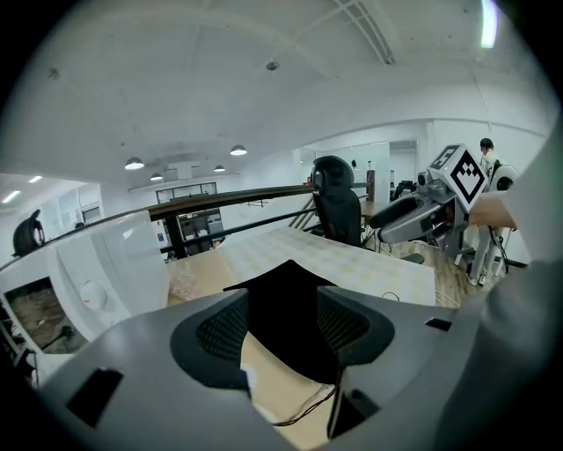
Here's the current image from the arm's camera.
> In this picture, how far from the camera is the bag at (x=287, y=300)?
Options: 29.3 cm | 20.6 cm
29.3 cm
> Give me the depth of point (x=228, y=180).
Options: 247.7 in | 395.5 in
247.7 in
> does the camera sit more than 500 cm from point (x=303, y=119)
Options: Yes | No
No
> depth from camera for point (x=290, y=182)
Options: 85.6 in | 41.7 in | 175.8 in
175.8 in
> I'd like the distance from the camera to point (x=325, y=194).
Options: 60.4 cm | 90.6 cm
60.4 cm
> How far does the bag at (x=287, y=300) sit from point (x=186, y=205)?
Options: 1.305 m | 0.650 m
0.650 m
